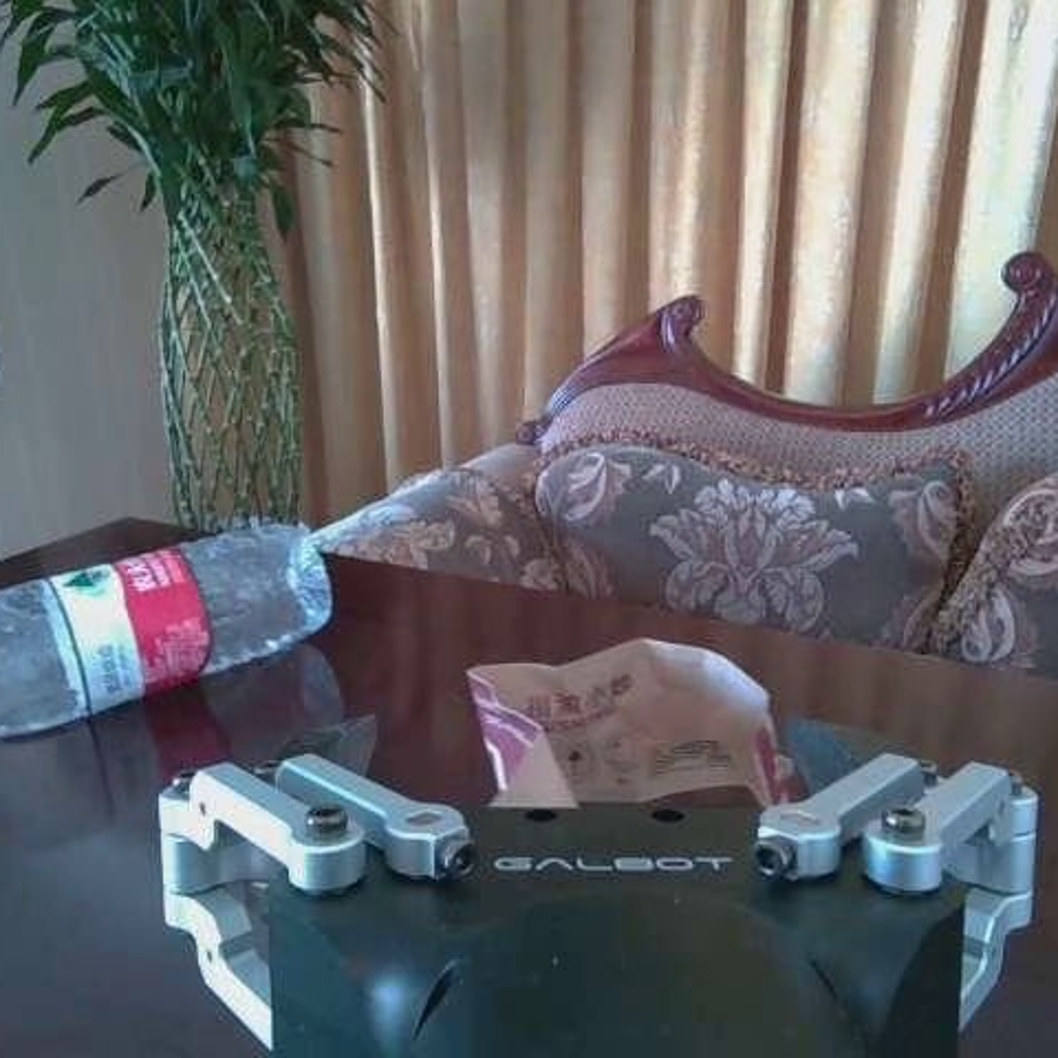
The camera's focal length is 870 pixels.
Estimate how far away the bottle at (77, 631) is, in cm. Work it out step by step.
Actual span ≈ 6.3 cm
Edge pixels: (61, 575), (100, 710)
Apparent span = √((100 - 61)² + (710 - 575)²) = 141 px
Distance = focal length × actual span / apparent span = 870 × 6.3 / 141 = 38.9 cm
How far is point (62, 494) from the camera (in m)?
2.50
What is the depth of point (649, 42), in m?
2.01
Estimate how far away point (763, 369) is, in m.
2.11
